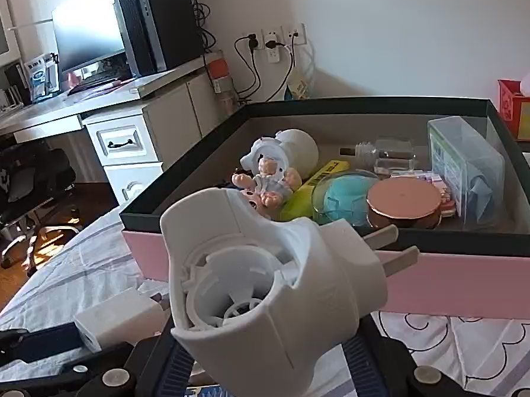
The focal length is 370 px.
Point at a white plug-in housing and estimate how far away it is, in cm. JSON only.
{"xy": [289, 303], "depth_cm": 7.9}
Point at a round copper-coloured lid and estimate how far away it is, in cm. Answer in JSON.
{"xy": [398, 197], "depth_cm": 20.3}
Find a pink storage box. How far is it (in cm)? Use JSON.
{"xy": [500, 271], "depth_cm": 16.1}
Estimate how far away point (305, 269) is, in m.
0.086
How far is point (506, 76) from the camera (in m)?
1.060
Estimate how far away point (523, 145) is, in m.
0.956
